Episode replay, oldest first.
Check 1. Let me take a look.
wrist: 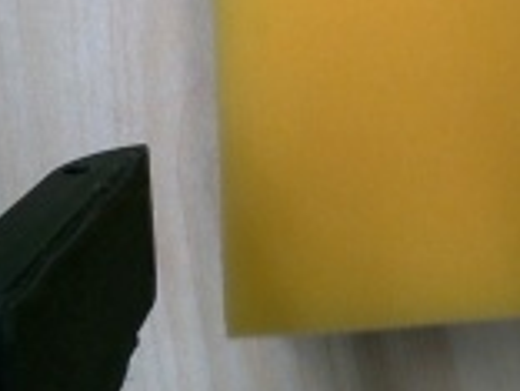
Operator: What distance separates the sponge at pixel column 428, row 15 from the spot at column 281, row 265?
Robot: ~47 mm
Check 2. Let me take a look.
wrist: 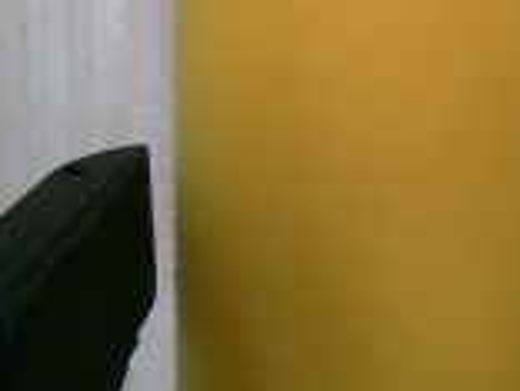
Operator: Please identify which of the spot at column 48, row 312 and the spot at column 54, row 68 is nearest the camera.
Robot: the spot at column 48, row 312
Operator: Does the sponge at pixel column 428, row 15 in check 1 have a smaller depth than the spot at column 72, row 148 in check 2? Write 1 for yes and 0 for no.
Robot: 1
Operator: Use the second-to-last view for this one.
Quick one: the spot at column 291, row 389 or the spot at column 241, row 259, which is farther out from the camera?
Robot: the spot at column 291, row 389
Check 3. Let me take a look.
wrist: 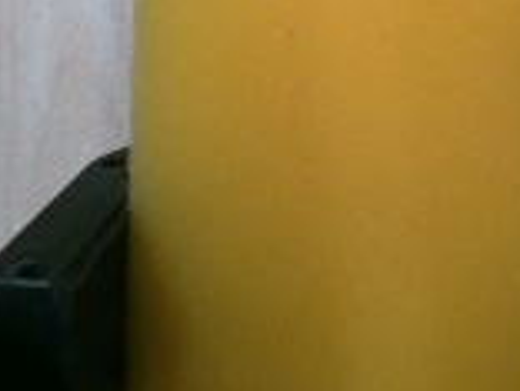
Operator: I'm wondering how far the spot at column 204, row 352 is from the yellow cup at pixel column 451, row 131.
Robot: ~33 mm
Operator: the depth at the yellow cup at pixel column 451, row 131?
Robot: ~66 mm
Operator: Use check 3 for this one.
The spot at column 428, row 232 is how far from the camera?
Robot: ~68 mm
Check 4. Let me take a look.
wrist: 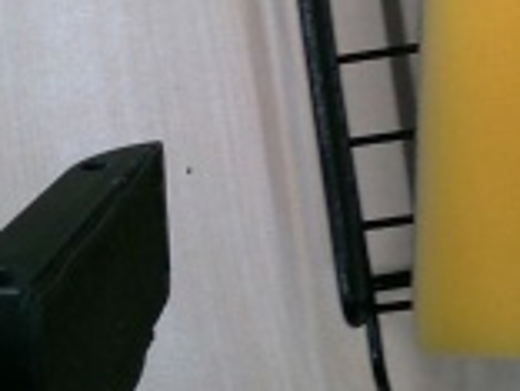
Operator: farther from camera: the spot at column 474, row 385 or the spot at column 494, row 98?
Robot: the spot at column 474, row 385
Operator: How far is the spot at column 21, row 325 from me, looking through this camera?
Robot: ~69 mm
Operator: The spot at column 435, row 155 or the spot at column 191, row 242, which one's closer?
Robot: the spot at column 435, row 155
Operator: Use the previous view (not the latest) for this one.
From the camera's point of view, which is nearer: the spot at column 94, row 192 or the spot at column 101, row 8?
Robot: the spot at column 94, row 192
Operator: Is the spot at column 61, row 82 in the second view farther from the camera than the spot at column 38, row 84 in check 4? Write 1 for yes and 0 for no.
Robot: 0
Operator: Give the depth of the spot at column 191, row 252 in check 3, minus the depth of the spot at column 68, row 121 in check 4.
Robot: -121 mm
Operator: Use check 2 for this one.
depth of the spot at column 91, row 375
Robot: ~83 mm
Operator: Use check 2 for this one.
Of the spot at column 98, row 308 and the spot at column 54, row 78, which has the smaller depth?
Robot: the spot at column 98, row 308
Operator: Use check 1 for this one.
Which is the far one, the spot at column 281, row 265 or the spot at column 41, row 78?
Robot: the spot at column 41, row 78
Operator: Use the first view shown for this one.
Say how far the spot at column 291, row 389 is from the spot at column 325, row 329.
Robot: ~36 mm
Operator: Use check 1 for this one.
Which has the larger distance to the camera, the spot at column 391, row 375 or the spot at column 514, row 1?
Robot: the spot at column 391, row 375
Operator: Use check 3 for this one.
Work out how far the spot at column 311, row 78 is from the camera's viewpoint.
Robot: ~68 mm
